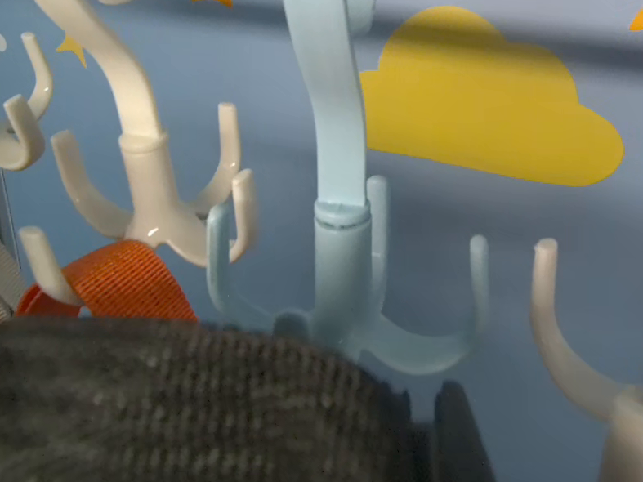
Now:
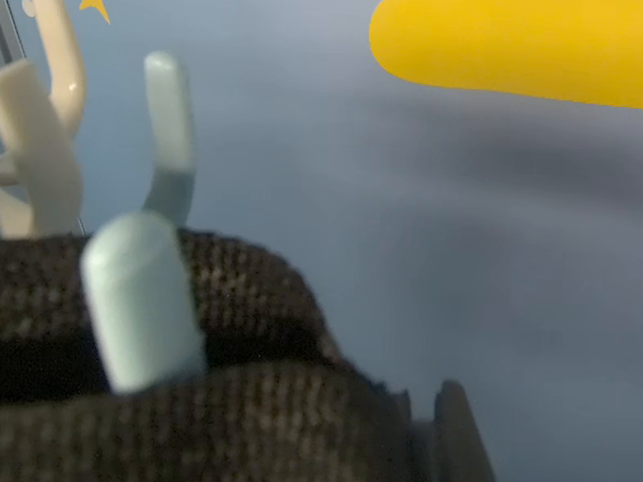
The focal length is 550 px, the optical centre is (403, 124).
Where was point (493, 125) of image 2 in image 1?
[424, 185]
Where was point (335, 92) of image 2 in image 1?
[295, 148]
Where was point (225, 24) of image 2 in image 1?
[202, 82]
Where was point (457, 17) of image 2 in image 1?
[402, 100]
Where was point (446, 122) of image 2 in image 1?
[386, 180]
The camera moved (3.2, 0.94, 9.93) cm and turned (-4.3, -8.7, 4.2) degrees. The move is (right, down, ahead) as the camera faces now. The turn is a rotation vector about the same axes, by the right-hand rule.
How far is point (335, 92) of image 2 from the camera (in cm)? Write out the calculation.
In image 1: (295, 148)
Lens distortion: small
Without the rotation = (295, 148) rotated by (4.3, 8.7, -4.2) degrees = (380, 111)
Parallax in x = 380 - 335 = 45 px
Pixels from centre = 380 - 403 = -23 px
Depth = (focal length × move right - pixels from centre × move ahead) / parallax = (550 × 3.2 - (-23) × 9.93) / 45 = (1760 - (-228.39)) / 45 = 1988.39 / 45 = 44.2 cm
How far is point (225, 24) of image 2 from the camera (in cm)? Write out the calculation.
In image 1: (202, 82)
Lens distortion: small, but non-square pixels can throw off triangulation
Depth ≈ 46.7 cm
